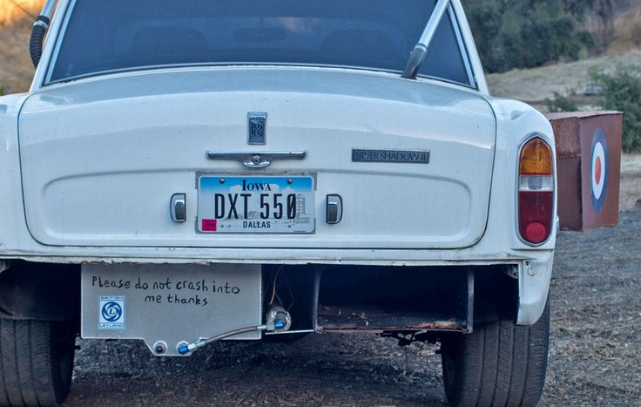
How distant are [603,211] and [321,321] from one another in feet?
7.12

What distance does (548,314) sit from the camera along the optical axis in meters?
4.19

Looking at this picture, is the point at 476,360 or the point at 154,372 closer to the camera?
the point at 476,360

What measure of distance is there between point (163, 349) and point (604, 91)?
27.0 meters

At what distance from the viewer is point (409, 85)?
4310 millimetres

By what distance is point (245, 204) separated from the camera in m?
3.66

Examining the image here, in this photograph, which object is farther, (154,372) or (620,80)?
(620,80)

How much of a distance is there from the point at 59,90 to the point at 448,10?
1.75 meters

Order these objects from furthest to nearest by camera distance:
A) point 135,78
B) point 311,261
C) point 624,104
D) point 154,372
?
point 624,104 → point 154,372 → point 135,78 → point 311,261

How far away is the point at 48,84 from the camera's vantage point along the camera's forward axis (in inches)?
178

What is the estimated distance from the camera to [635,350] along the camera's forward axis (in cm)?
581

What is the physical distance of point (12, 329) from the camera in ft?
13.4

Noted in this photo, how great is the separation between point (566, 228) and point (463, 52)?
988 millimetres

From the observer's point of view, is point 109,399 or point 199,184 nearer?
point 199,184

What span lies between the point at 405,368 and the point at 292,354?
648 mm

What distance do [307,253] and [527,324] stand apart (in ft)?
2.81

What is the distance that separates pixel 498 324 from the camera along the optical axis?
4178 mm

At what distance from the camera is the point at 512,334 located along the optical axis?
419 cm

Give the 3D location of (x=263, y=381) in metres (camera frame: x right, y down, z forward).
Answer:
(-0.25, 0.79, 5.03)

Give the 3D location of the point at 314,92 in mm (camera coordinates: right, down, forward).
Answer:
(-19, -375, 3830)

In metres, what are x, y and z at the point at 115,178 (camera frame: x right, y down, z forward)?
(-0.67, -0.08, 3.70)

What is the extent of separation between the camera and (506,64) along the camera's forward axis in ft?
169

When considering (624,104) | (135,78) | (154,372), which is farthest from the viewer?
(624,104)
